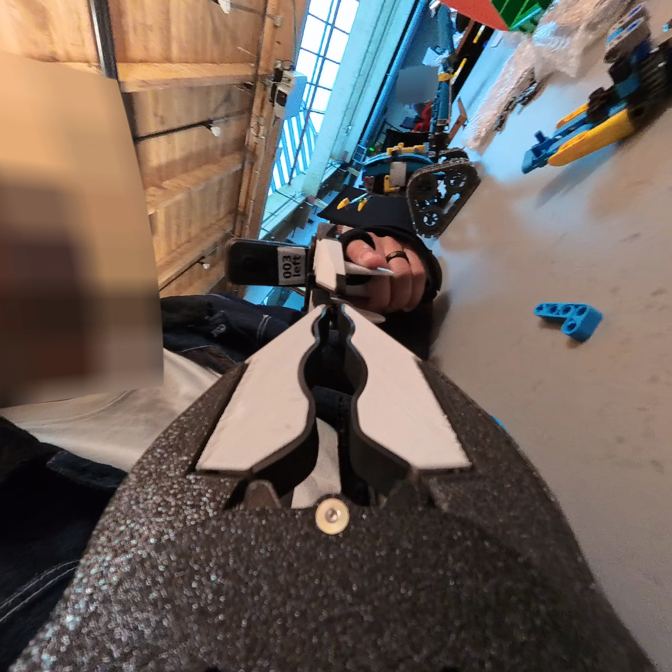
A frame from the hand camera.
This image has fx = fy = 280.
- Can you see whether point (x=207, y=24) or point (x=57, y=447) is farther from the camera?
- Point (x=207, y=24)
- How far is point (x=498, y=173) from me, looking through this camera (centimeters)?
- 33.8 cm
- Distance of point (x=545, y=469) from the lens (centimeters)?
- 11.5 cm
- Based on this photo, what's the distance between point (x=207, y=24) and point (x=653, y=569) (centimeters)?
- 492.9 cm
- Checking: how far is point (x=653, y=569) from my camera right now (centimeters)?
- 7.6 cm
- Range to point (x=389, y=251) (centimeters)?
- 26.4 cm
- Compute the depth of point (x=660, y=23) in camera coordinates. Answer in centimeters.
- 18.9 cm
